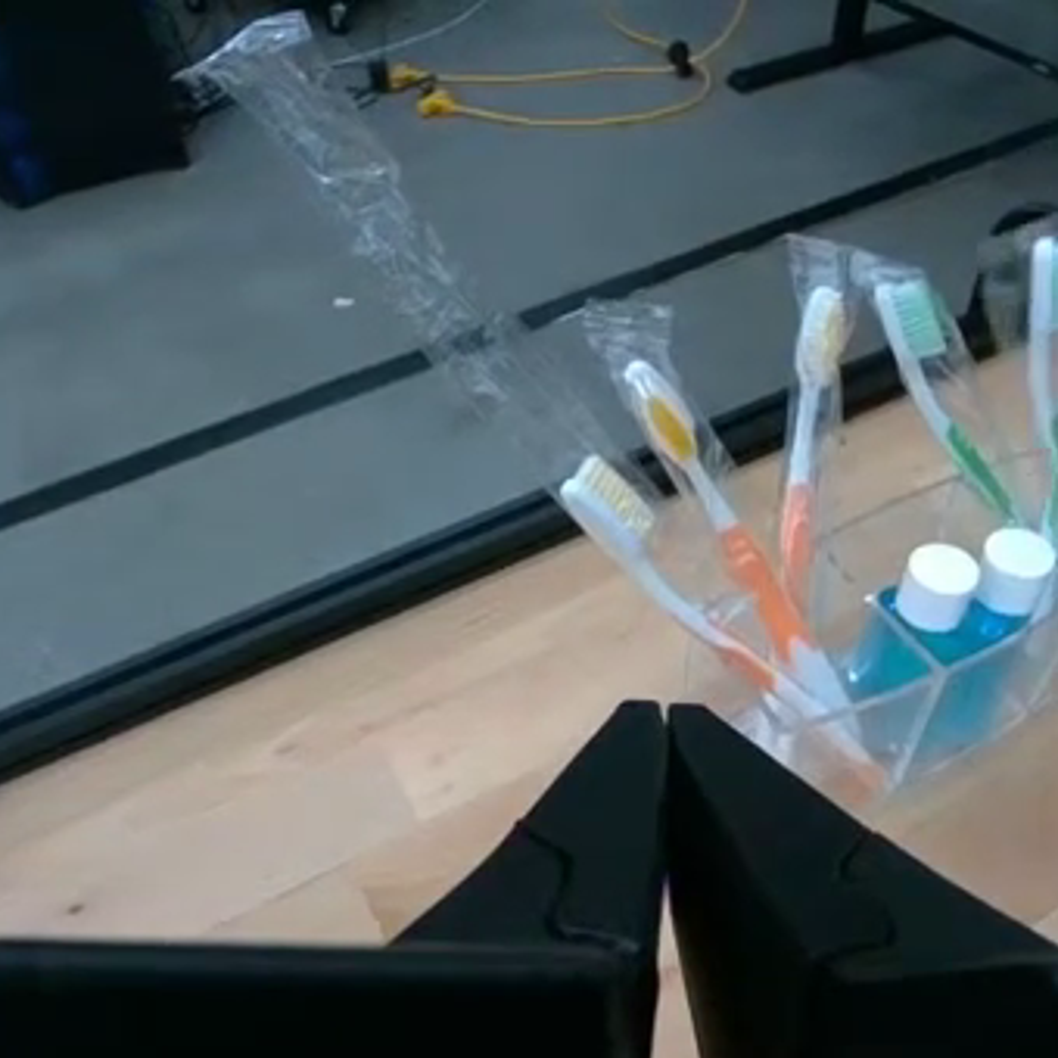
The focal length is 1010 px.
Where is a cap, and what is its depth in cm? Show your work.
Location: (1022, 558)
Edge pixels: (1008, 616), (1024, 530)
Span in the image = sqrt((1024 - 1008)**2 + (616 - 530)**2) = 87 px
Physical span ~ 2.9 cm
Depth = focal length * physical span / span in the image = 1010 * 2.9 / 87 = 33.7 cm
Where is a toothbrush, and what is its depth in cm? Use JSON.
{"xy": [661, 406], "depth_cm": 27.4}
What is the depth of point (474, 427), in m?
1.863
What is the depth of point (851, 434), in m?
0.515
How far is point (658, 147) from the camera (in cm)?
258.9
